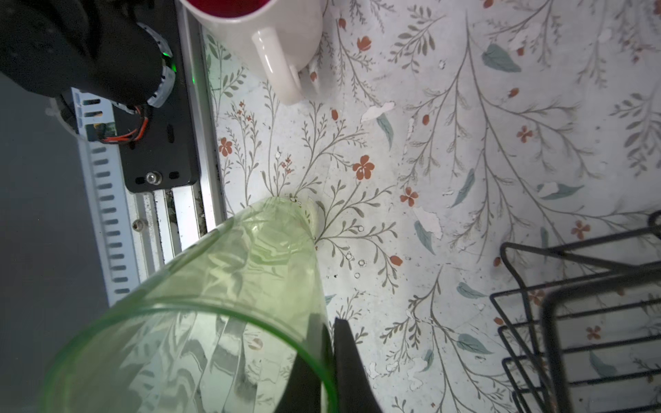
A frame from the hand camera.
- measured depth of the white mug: 137 mm.
